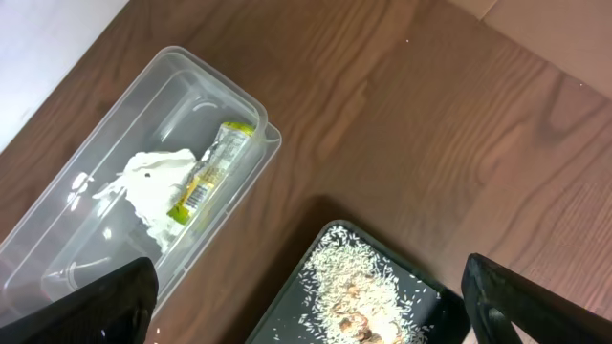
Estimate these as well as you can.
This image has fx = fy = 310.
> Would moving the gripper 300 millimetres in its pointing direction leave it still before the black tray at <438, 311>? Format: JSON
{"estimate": false}
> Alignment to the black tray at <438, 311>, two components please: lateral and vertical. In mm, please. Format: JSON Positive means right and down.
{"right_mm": 158, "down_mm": 229}
